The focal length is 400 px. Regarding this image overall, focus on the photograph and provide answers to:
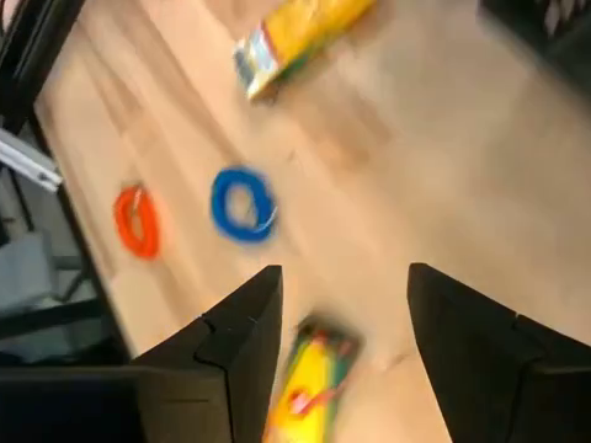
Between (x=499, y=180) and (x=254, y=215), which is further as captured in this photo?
(x=254, y=215)

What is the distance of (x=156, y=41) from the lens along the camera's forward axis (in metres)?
0.324

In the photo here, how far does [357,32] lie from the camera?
218mm

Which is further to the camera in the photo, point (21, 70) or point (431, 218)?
point (21, 70)

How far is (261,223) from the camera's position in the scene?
0.246 m

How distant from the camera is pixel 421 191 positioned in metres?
0.196

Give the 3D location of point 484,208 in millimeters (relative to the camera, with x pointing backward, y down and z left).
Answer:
(-179, -6, -87)

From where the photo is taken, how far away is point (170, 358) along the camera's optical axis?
0.062 metres

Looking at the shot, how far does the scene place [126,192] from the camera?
1.091 feet

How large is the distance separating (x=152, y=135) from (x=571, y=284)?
11.78 inches

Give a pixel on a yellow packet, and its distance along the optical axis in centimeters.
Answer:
(308, 374), 21.3 centimeters

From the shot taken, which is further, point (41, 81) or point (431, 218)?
point (41, 81)

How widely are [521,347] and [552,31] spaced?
0.160m

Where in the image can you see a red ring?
(136,222)

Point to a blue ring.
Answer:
(245,203)

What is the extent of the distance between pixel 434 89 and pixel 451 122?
0.019 metres

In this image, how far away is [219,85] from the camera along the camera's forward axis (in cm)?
28.1

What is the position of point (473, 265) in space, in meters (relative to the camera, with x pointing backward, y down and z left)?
(-0.181, 0.020, -0.083)

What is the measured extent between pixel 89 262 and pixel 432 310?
0.367m

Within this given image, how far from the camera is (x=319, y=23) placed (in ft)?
0.696
